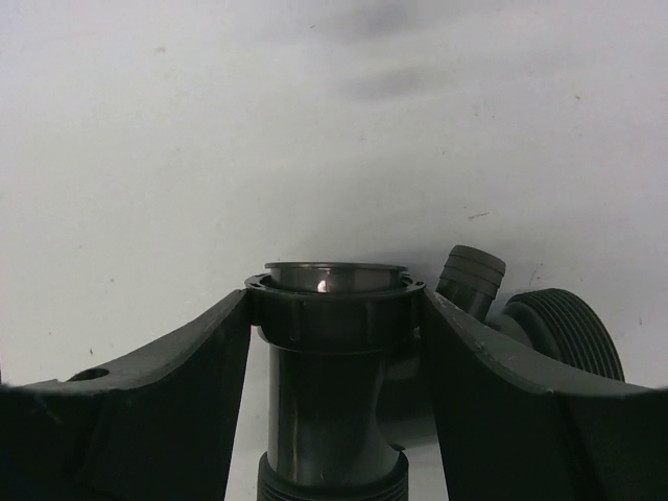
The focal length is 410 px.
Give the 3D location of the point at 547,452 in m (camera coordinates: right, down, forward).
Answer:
(0.033, 0.031, 0.062)

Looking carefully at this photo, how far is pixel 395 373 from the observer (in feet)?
0.498

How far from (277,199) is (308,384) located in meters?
0.103

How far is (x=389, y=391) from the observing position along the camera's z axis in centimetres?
14.9

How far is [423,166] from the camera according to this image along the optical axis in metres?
0.210

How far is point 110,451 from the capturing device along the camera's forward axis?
0.062 metres

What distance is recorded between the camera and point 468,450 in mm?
99

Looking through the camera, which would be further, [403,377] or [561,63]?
[561,63]

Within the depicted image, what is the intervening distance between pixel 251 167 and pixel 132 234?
0.069 m

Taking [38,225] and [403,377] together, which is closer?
[403,377]

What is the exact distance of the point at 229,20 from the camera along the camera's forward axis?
21.8cm

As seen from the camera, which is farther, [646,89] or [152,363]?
[646,89]

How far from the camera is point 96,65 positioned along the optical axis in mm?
214

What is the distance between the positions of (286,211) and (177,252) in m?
0.058

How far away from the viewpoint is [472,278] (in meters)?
0.164

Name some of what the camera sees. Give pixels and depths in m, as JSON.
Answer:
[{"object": "dark grey T-shaped pipe fitting", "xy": [330, 396], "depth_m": 0.134}]

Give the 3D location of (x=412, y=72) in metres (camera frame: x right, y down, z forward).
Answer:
(0.041, -0.093, 0.216)

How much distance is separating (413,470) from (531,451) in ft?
0.478
